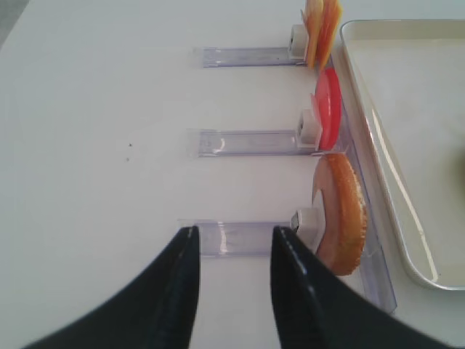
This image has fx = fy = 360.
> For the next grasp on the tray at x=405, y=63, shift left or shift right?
right
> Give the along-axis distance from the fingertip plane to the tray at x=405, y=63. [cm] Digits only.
37.8
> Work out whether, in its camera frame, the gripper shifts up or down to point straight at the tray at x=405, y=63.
up
